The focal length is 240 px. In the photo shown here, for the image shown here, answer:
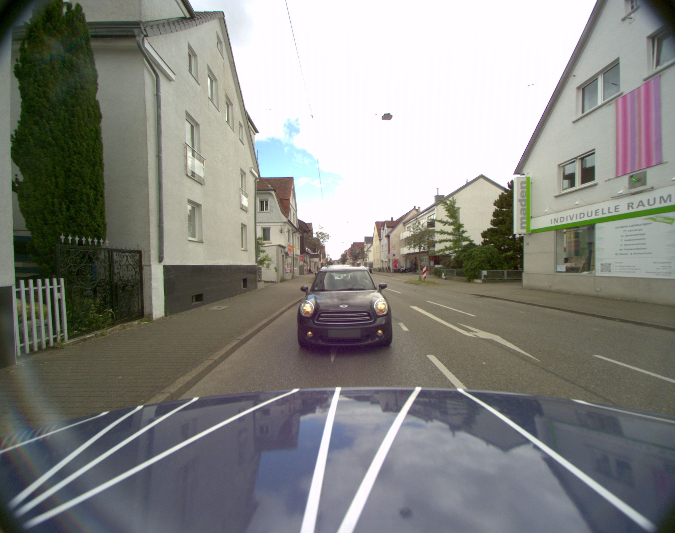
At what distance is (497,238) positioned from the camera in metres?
18.3

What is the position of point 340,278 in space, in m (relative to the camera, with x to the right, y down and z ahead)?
(0.04, 0.20, 5.33)

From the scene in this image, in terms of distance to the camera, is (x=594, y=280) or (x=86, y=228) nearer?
(x=86, y=228)

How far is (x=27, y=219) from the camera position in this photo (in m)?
4.35

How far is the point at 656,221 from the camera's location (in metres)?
7.96

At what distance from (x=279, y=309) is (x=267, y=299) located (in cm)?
274

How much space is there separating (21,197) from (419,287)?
18.9 meters

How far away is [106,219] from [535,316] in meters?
12.6

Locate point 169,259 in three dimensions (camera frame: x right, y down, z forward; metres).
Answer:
(-5.02, -0.28, 7.05)

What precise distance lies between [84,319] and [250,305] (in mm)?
4986

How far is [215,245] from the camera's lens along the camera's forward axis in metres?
9.71

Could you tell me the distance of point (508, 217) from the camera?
1809 centimetres

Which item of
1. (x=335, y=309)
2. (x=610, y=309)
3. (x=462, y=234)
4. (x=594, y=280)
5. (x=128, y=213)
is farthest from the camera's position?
(x=462, y=234)

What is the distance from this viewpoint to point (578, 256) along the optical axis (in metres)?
11.7

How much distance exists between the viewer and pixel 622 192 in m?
8.85

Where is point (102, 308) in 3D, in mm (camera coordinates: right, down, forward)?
(-5381, 902, 5391)

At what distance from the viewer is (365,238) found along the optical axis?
7900 centimetres

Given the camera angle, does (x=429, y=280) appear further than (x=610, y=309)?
Yes

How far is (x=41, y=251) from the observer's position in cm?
447

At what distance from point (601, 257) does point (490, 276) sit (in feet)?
26.6

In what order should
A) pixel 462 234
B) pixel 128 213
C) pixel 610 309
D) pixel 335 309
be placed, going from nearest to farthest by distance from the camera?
pixel 335 309
pixel 128 213
pixel 610 309
pixel 462 234

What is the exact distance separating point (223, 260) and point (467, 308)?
10227mm

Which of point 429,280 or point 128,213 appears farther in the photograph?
point 429,280
